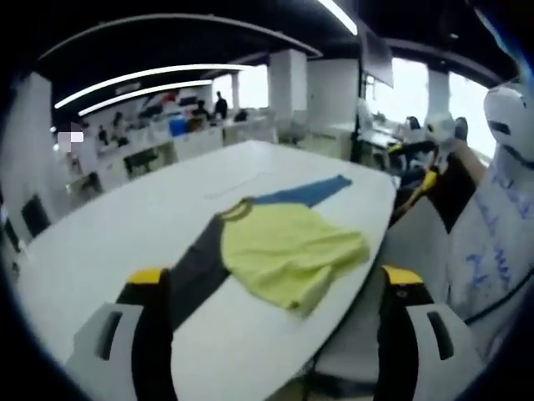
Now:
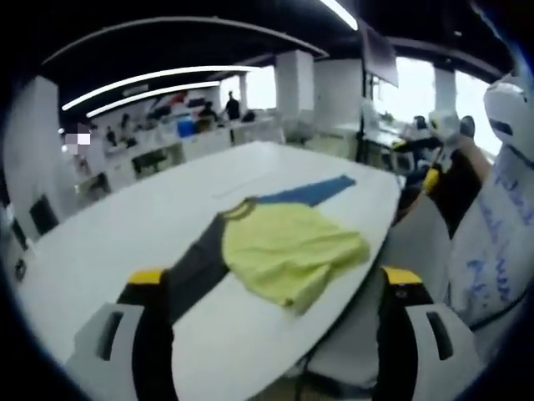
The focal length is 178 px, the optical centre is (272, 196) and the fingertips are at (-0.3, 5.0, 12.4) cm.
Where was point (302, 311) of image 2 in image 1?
[307, 313]
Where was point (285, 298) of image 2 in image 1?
[290, 301]
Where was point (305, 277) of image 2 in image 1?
[308, 279]
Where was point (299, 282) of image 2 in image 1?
[302, 284]
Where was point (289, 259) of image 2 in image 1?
[291, 260]
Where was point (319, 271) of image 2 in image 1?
[322, 273]
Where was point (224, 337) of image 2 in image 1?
[228, 343]
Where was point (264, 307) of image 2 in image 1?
[267, 310]
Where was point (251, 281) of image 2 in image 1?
[253, 285]
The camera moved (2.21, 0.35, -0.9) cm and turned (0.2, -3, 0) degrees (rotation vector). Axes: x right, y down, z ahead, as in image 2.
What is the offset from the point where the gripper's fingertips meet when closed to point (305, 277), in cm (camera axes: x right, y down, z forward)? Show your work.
Same point in image 1: (308, 279)
Lens distortion: small
With the camera's turn undone = (308, 279) rotated by (-0.2, 3, 0) degrees = (318, 281)
Parallax in x = 318 − 305 = 13 px
Pixels from centre = 318 − 272 = 46 px
Depth = (focal length × move right − pixels from centre × move ahead) / parallax = (178 × 2.21 − 46 × (-0.9)) / 13 = (393.38 − (-41.4)) / 13 = 434.78 / 13 = 33.4 cm
Right of the camera ≈ 6.7 cm
Down from the camera ≈ 16.7 cm
Offset = (right, down, depth) − fingertips = (6.7, 16.7, 33.4) − (-0.3, 5.0, 12.4) = (7.0, 11.7, 21.0) cm
Would the fingertips close on that exact spot? no
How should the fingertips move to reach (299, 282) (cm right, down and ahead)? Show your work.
Same point in image 1: (302, 284)
Lens distortion: small
With the camera's turn undone = (302, 284) rotated by (-0.2, 3, 0) degrees = (312, 286)
Parallax in x = 312 − 299 = 13 px
Pixels from centre = 312 − 272 = 40 px
Depth = (focal length × move right − pixels from centre × move ahead) / parallax = (178 × 2.21 − 40 × (-0.9)) / 13 = (393.38 − (-36)) / 13 = 429.38 / 13 = 33.0 cm
Right of the camera ≈ 5.3 cm
Down from the camera ≈ 17.6 cm
Offset = (right, down, depth) − fingertips = (5.3, 17.6, 33.0) − (-0.3, 5.0, 12.4) = (5.6, 12.6, 20.6) cm
Would the fingertips close on that exact spot? no
